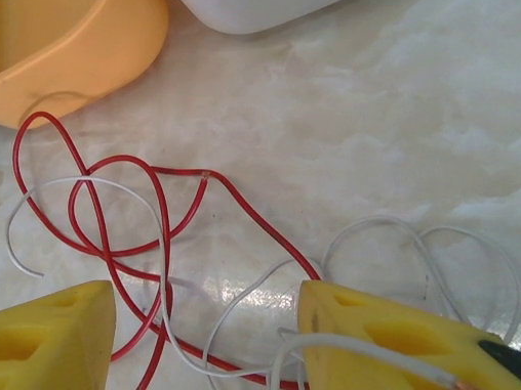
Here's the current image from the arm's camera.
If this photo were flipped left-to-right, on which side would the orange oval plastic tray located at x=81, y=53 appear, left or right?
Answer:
Right.
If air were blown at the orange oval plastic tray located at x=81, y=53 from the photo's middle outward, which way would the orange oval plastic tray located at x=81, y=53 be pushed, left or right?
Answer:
Left.
